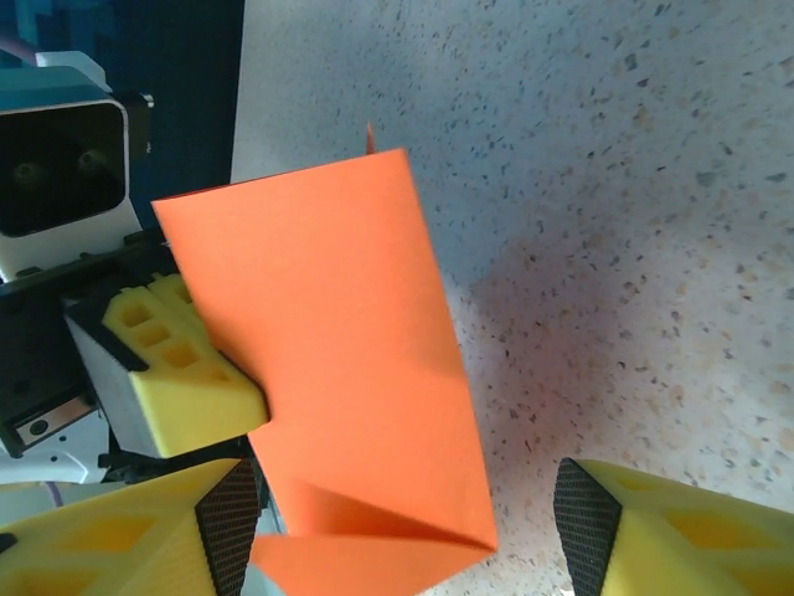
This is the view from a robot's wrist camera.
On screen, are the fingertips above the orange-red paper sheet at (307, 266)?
no

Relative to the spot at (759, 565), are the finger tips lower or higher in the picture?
higher

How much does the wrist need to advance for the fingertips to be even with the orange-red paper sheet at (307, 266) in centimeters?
4.0

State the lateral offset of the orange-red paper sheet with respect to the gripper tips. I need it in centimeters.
2.4 to the left

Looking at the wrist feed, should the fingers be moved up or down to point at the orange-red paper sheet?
up

